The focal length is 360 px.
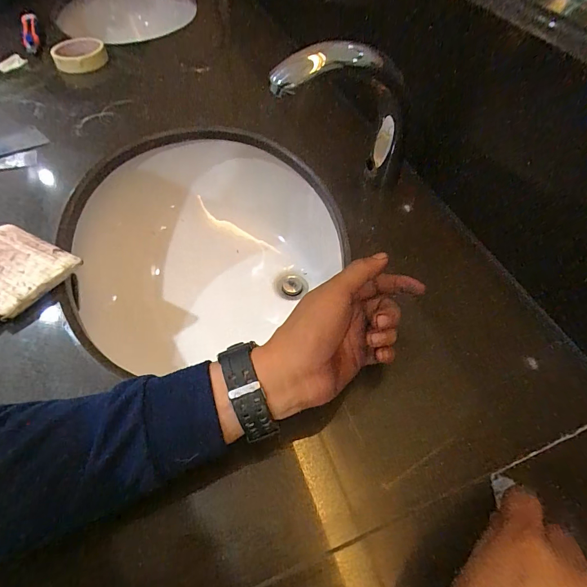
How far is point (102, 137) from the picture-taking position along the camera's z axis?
579mm

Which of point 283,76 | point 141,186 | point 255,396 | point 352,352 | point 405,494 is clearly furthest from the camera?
point 141,186

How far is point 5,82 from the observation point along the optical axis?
0.842 metres

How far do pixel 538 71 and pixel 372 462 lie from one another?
0.545m

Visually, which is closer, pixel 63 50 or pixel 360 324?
pixel 360 324

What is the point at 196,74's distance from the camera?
1007 mm

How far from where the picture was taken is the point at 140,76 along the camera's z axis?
3.017 feet

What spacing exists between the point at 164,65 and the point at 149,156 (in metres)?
0.440

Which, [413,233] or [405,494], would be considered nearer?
[405,494]

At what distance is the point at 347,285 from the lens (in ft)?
0.913

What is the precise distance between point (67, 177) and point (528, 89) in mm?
636

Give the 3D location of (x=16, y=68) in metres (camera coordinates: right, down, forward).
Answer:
(-0.560, -0.454, 0.734)

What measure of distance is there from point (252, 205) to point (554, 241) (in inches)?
20.14

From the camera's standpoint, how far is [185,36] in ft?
2.721

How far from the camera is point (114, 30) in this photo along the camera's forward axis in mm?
1103

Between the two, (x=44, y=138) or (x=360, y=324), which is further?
(x=44, y=138)

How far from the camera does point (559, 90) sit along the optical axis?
447 mm

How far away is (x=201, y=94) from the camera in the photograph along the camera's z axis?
1.061 meters

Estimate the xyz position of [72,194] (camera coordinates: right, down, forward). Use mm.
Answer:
(-334, -150, 551)

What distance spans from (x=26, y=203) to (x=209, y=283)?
306 millimetres

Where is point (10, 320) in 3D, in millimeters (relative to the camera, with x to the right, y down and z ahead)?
(-291, 27, 373)

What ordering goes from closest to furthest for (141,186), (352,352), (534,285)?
(352,352)
(141,186)
(534,285)

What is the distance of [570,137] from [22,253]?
70.5cm
